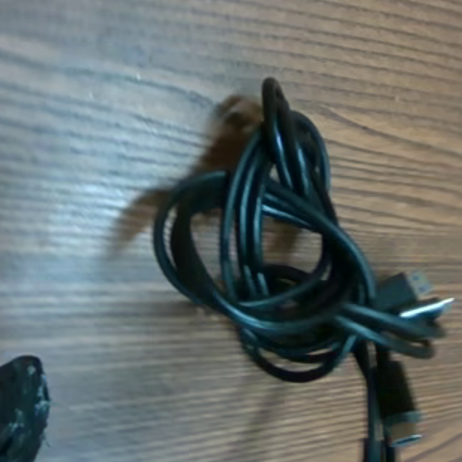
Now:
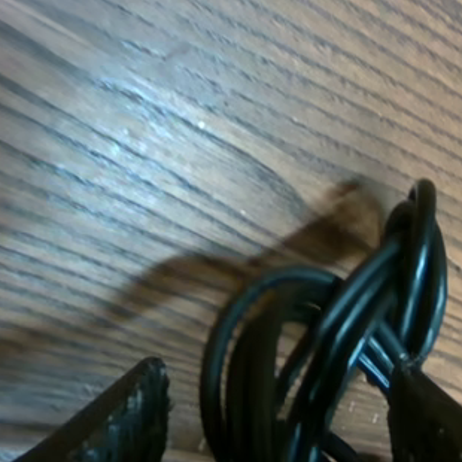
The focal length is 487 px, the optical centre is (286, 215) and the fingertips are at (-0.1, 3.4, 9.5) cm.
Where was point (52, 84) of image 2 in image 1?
[35, 78]
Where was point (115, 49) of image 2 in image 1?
[65, 46]
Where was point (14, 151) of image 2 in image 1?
[27, 126]
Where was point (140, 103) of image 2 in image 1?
[94, 75]
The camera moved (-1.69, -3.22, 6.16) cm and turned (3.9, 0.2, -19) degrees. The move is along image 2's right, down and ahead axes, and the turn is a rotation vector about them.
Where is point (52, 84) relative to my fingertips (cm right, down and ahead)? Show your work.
Same point in image 1: (35, 78)
Lens distortion: small
With the camera's turn undone = (35, 78) rotated by (-3.9, -0.2, 19) degrees = (90, 40)
Disparity in y = 40 - 84 = -44 px
Pixels from centre = 40 - 215 = -175 px
Depth = (focal length * move down - pixels from centre * move ahead) / disparity = (487 * (-3.22) - (-175) * 6.16) / (-44) = (-1568.14 - (-1078)) / (-44) = -490.14 / (-44) = 11.1 cm
Right of the camera = (x - centre x) * depth / focal length = (52 - 286) * 11.1 / 487 = -5.3 cm
Down from the camera = (y - centre y) * depth / focal length = (84 - 215) * 11.1 / 487 = -3.0 cm
From the fingertips = (right, down, depth) - fingertips = (-5.3, -3.0, 11.1) - (-0.1, 3.4, 9.5) = (-5.2, -6.4, 1.6) cm
Is that point where the fingertips would close? no
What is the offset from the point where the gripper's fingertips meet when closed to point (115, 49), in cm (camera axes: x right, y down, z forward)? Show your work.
Same point in image 1: (65, 46)
Lens distortion: small, but the point shifts too little to triangulate reliably
Depth ~ 11.3 cm
Right of the camera = (x - centre x) * depth / focal length = (115 - 286) * 11.3 / 487 = -4.0 cm
Down from the camera = (y - centre y) * depth / focal length = (49 - 215) * 11.3 / 487 = -3.9 cm
From the fingertips = (right, down, depth) - fingertips = (-4.0, -3.9, 11.3) - (-0.1, 3.4, 9.5) = (-3.9, -7.3, 1.8) cm
Is that point where the fingertips would close? no
